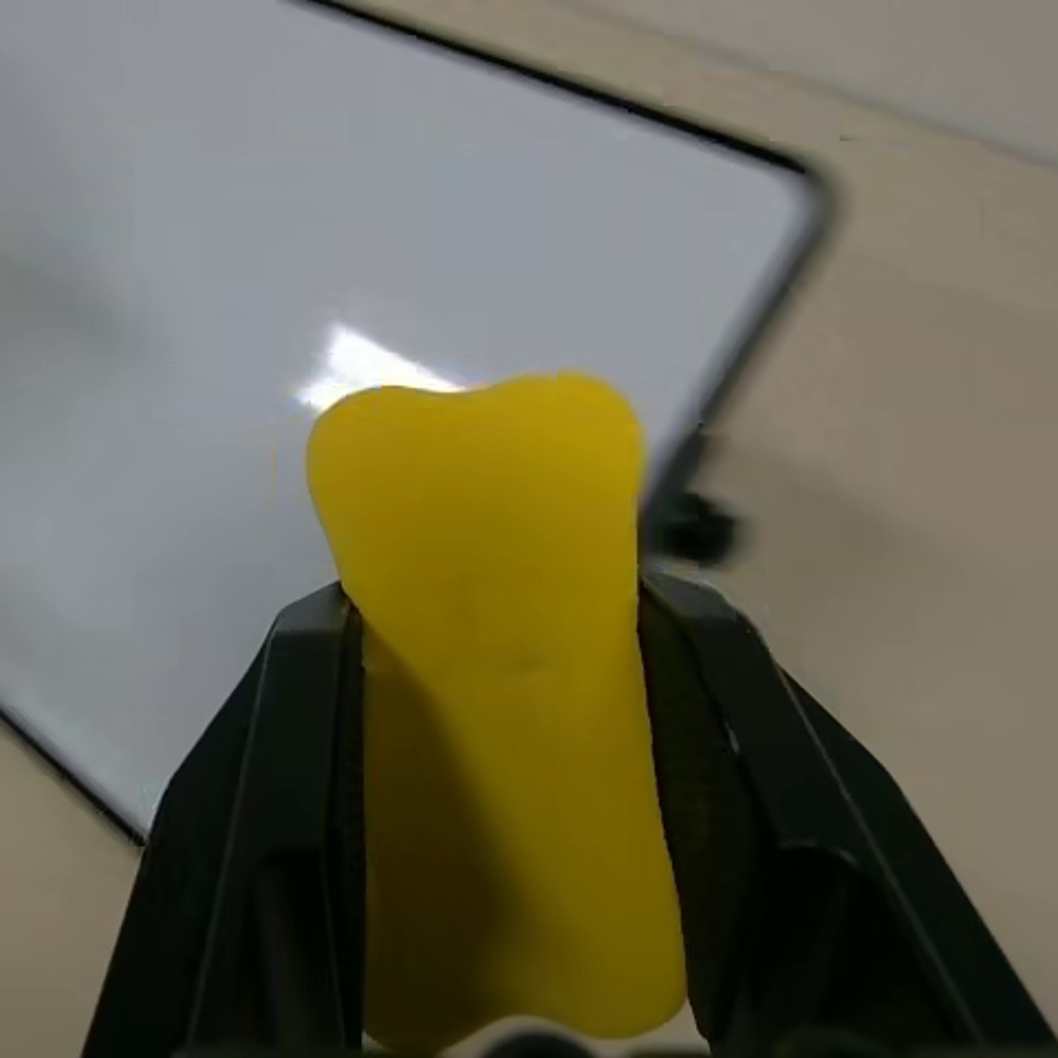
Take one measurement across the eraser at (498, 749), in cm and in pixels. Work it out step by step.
True span ≈ 6.3 cm
Endpoints: (471, 391), (519, 1015)
Apparent span = √((519 − 471)² + (1015 − 391)²) = 626 px
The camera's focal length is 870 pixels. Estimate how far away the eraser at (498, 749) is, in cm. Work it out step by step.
Distance from the camera = focal length × true span / apparent span = 870 × 6.3 / 626 = 8.8 cm
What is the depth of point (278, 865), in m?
0.061
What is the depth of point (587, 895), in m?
0.083
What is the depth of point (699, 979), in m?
0.074
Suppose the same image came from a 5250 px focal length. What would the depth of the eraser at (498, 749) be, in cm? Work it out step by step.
Distance from the camera = focal length × true span / apparent span = 5250 × 6.3 / 626 = 52.8 cm
